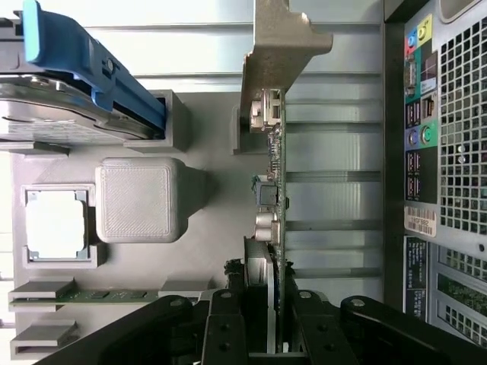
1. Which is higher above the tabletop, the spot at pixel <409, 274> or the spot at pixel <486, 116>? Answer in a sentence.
The spot at pixel <486, 116> is higher.
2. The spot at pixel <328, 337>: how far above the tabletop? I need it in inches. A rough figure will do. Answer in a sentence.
Its height is 6 inches.
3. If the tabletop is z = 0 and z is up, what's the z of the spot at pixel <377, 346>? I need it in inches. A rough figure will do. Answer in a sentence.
Its height is 6 inches.
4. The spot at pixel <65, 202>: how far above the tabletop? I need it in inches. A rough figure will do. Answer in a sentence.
It's 1 inch up.
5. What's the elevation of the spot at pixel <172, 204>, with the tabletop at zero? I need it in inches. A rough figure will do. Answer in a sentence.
Its height is 6 inches.
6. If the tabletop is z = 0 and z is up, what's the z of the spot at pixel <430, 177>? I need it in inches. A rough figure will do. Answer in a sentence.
Its height is 2 inches.
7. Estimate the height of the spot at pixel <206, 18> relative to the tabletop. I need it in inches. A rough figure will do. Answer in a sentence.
It's 0 inches up.
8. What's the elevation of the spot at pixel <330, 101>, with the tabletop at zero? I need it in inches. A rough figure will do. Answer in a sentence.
Its height is 0 inches.
